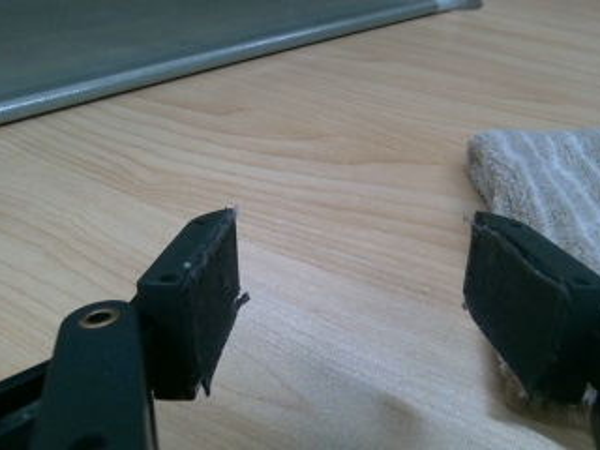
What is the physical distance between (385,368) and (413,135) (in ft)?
0.436

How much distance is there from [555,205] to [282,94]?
160 millimetres

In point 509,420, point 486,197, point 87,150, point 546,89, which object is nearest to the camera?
point 509,420

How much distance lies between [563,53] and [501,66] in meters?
0.063

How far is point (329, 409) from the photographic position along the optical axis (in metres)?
0.121

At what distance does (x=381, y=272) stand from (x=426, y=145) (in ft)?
0.294

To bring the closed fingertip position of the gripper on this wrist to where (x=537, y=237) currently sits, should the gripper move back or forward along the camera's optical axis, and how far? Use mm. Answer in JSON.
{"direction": "back", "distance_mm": 30}

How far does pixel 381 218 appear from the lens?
0.175 metres

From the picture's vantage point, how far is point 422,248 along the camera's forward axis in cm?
16.4

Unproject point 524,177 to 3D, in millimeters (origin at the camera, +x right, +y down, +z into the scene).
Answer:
(85, -18, 150)

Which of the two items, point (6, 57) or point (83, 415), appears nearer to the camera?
point (83, 415)

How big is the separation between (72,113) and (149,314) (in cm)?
19.7

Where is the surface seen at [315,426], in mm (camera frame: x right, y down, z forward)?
(5, 58, 118)

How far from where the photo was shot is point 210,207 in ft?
0.583

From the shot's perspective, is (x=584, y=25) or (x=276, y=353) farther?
(x=584, y=25)

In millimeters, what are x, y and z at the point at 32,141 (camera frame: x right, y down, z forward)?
(-132, -41, 207)

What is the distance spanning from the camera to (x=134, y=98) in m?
0.237

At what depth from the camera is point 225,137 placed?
0.697 feet

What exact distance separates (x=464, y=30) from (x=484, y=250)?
29.2 centimetres

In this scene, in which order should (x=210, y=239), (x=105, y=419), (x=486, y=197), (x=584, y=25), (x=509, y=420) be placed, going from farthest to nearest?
(x=584, y=25) > (x=486, y=197) > (x=509, y=420) > (x=210, y=239) > (x=105, y=419)

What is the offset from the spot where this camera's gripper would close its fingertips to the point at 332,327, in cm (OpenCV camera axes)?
(-0.2, 2.9, 2.8)

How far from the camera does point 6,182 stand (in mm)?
186

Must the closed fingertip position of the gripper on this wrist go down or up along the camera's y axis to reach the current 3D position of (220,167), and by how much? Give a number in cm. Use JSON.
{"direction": "up", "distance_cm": 3.4}

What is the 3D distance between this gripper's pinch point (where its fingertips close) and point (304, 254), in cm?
5.1

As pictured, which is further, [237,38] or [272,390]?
[237,38]

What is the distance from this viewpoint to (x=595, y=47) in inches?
11.93

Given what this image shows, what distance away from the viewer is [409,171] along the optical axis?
0.646 feet
